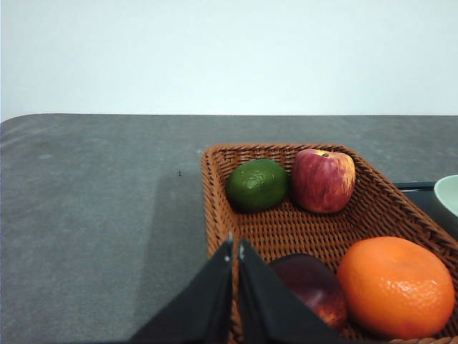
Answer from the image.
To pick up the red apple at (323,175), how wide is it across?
67 mm
